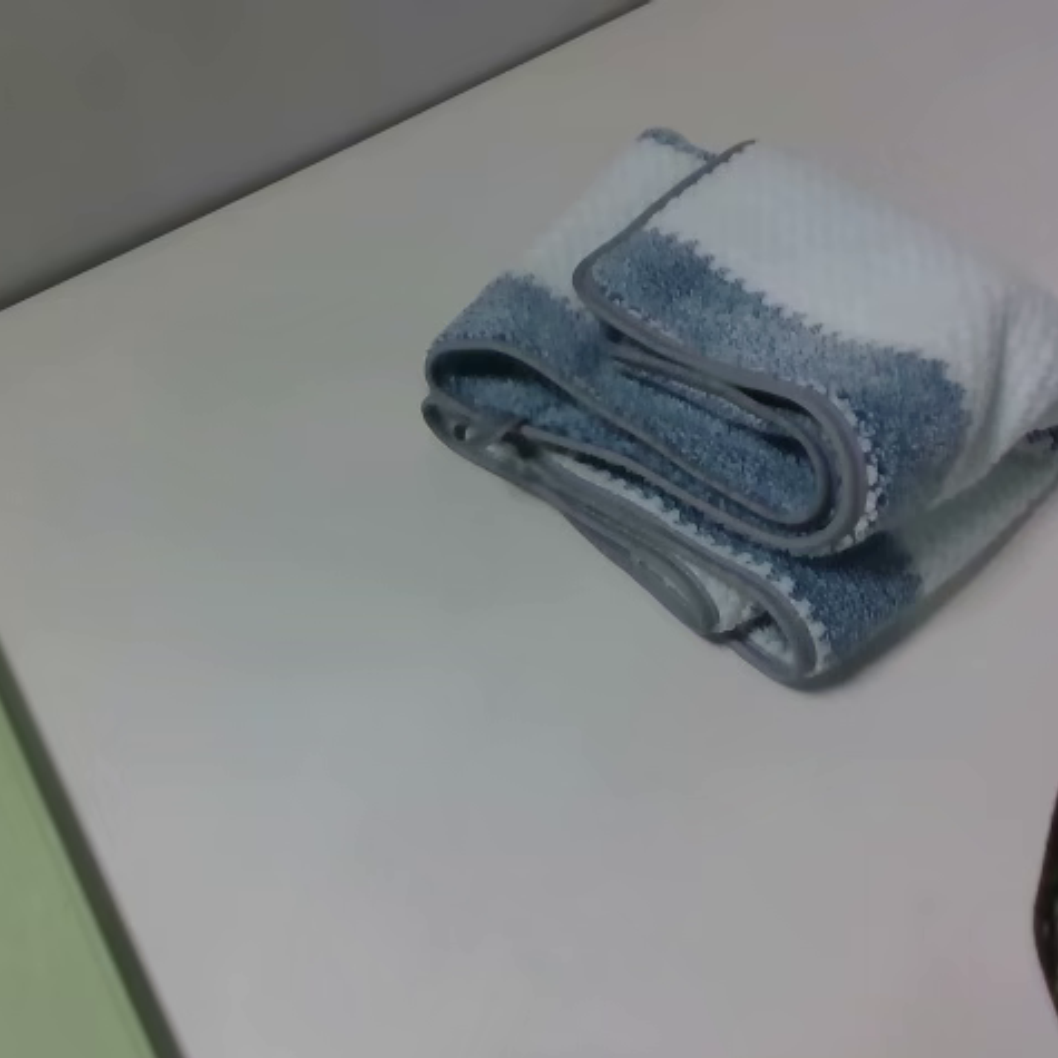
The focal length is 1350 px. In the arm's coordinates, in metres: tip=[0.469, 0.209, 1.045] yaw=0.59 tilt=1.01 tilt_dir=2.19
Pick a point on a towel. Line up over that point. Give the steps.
Towel: at (789, 402)
Going straight down, the gripper lands: below the picture
Error right in the picture ≈ 0.103 m
Error up in the picture ≈ 0.239 m
Picture right, in the arm's axes = (cos(yaw), sin(yaw)) = (cos(0.59), sin(0.59)) = (0.831, 0.556)
Picture up, in the arm's axes = (-sin(yaw), cos(yaw)) = (-0.556, 0.831)
Move = error right × picture right + error up × picture up = 0.103 × (0.831, 0.556) + 0.239 × (-0.556, 0.831) = (-0.047, 0.256) m
Target = tip + move = (0.469, 0.209) + (-0.047, 0.256) = (0.422, 0.465) m
Distance to move = √((-0.047)² + 0.256²) = 0.260 m
Lined up already (within 0.02 m)? 0.260 ≥ 0.02, so no
